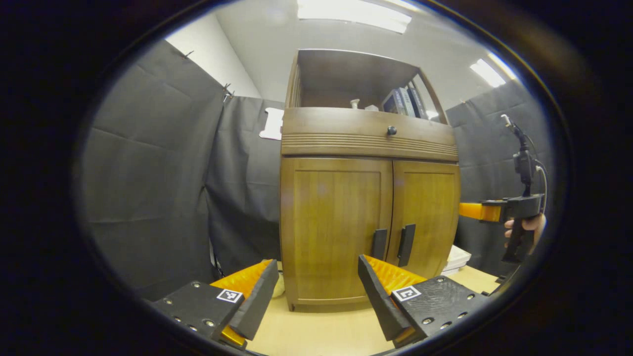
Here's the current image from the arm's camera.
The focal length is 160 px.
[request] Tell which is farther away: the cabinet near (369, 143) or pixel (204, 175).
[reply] pixel (204, 175)
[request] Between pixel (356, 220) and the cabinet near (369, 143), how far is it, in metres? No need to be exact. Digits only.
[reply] 0.25
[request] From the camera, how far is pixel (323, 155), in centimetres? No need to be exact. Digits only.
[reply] 42
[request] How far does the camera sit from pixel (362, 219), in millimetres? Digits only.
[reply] 416
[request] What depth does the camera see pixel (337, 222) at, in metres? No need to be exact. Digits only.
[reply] 0.41
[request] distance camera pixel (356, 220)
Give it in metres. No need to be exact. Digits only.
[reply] 0.42
